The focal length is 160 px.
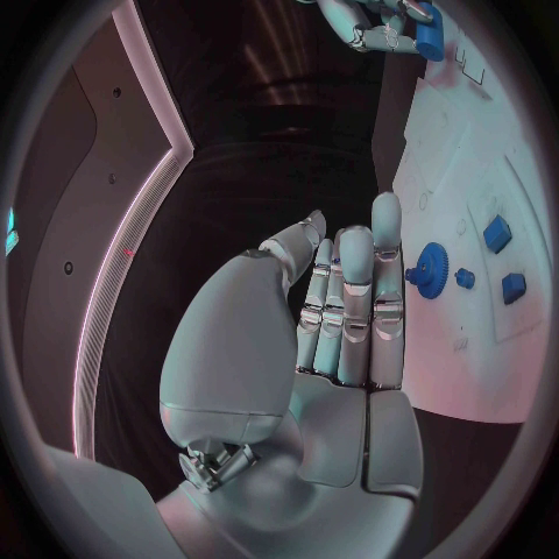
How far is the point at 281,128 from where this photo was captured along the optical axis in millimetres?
1043

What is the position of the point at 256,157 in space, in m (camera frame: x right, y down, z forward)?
(-0.182, -0.728, 1.039)

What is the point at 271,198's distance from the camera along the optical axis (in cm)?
84.7

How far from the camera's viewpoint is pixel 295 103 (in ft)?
2.882

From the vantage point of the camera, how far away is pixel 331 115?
33.58 inches

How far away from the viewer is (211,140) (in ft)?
4.287

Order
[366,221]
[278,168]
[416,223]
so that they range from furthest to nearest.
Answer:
[278,168] → [366,221] → [416,223]

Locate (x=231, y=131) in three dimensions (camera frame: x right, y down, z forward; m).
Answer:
(-0.467, -1.111, 1.183)

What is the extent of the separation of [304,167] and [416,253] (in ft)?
2.876

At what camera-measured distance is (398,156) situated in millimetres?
269

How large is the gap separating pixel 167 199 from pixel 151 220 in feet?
0.696

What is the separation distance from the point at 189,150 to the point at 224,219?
123.4 centimetres

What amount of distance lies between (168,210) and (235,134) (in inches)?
32.27

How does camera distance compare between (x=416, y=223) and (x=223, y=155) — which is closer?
(x=416, y=223)

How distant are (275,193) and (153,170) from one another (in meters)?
1.335

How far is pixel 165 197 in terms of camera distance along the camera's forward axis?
1.206m

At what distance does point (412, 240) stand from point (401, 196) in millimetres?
111

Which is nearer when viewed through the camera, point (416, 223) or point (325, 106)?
point (416, 223)

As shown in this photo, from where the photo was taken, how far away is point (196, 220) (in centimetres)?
94.1

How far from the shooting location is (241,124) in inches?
43.78

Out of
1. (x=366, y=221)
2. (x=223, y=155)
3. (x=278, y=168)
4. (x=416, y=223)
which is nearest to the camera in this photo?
(x=416, y=223)

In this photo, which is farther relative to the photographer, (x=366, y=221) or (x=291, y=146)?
(x=291, y=146)

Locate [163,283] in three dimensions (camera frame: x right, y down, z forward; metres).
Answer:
(-0.739, 0.021, 0.830)
